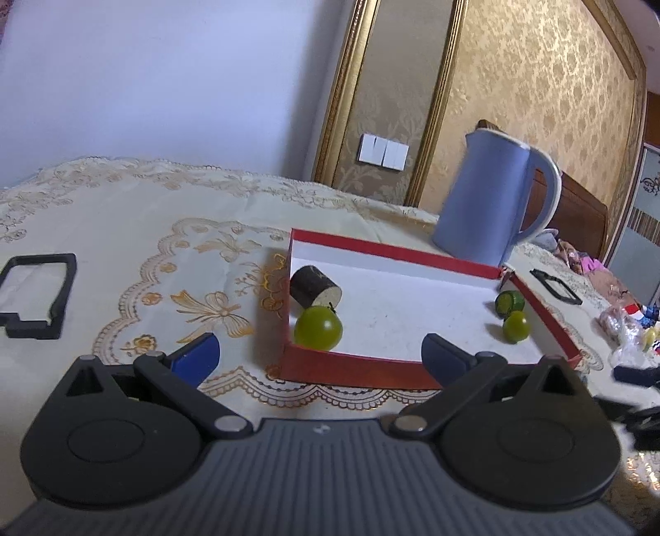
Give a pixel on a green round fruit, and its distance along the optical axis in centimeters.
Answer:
(317,328), 20.8 centimeters

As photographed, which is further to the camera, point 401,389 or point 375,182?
point 375,182

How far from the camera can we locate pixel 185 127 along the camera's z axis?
812mm

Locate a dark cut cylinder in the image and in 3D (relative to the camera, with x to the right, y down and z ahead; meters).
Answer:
[314, 287], at (-0.005, 0.022, 0.248)

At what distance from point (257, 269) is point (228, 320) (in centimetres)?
8.5

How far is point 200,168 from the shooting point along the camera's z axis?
622mm

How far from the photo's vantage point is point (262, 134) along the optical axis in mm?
897

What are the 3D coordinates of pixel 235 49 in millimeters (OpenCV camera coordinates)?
(-257, -636, 741)

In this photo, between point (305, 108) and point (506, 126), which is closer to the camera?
point (305, 108)

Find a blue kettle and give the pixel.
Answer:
(490,198)

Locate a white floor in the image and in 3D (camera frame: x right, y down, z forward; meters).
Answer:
(406, 313), at (0.086, 0.053, 0.300)

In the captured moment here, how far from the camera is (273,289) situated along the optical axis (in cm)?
28.4

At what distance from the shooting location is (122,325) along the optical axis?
0.193 metres

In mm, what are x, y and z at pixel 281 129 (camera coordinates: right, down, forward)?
(-123, -413, 907)

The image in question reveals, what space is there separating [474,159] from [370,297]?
328 millimetres

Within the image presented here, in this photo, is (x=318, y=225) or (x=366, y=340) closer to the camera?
(x=366, y=340)

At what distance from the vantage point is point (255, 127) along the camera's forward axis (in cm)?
88.1

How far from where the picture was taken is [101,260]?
9.97 inches

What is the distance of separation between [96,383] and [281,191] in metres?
0.539

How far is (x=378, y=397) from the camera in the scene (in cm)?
19.7

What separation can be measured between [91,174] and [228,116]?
1.629ft
